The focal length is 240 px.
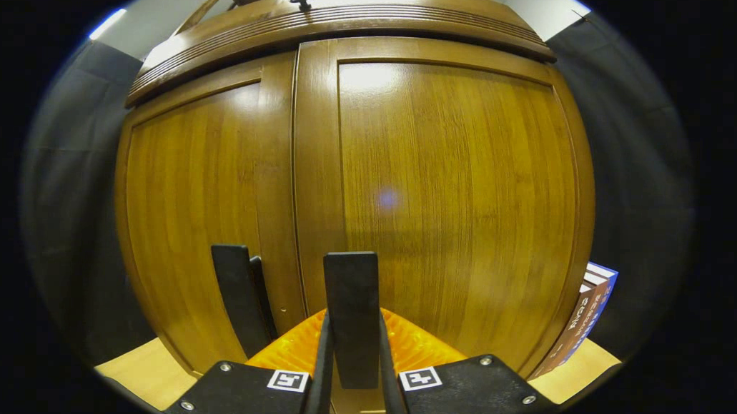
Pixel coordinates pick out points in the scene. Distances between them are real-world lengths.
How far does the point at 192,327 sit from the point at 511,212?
14.03 inches

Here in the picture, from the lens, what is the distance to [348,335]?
118 millimetres

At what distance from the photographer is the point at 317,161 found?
157mm

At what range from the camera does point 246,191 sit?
16.5cm

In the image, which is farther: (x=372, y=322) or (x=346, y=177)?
(x=346, y=177)

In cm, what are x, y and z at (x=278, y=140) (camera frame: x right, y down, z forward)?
(-6.9, -5.9, 16.1)

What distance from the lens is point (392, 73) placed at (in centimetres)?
15.1

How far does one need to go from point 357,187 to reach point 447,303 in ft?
0.422

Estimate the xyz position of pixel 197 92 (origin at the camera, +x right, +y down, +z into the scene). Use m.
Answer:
(-0.171, -0.135, 0.157)

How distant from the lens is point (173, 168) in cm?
16.2

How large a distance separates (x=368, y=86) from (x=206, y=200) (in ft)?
0.568

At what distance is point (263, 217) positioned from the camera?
166 mm

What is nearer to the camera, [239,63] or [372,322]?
[372,322]

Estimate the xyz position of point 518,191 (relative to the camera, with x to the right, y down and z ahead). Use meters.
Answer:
(0.122, -0.014, 0.157)

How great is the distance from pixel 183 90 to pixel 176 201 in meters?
0.143

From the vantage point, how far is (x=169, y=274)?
0.167 metres

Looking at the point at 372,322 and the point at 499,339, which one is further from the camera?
the point at 499,339

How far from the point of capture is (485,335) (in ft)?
0.545

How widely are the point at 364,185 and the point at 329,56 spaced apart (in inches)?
4.95

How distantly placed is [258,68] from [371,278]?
8.61 inches

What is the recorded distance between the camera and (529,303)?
0.533 ft
